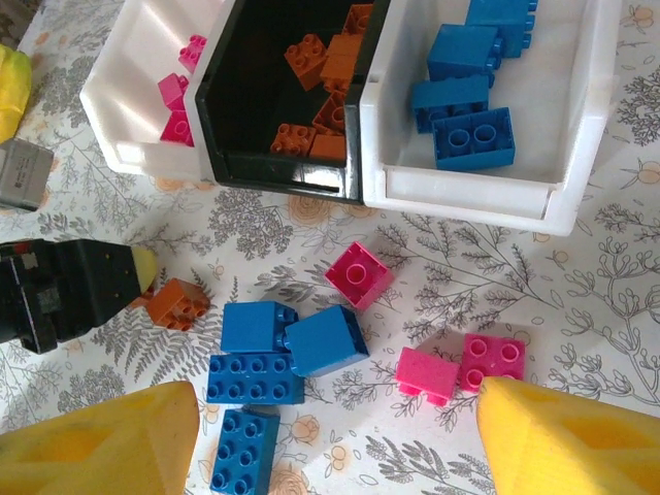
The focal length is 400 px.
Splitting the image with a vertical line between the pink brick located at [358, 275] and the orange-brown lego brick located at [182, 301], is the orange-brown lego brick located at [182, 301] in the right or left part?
left
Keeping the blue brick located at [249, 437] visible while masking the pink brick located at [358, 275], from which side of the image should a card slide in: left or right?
right
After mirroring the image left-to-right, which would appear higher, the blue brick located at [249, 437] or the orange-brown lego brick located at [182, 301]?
the orange-brown lego brick
